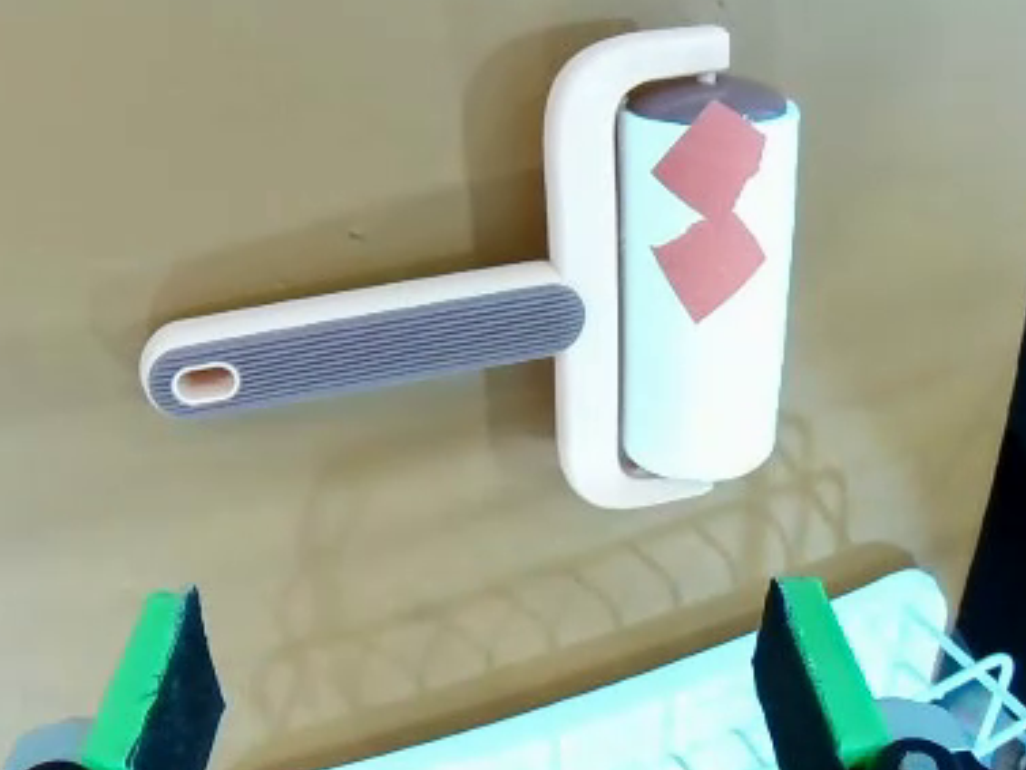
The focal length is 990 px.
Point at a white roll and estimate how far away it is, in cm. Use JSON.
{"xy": [706, 145], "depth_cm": 21.9}
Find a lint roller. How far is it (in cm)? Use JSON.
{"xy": [651, 306], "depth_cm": 24.2}
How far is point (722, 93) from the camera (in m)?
0.224
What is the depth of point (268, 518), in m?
0.276
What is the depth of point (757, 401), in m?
0.255
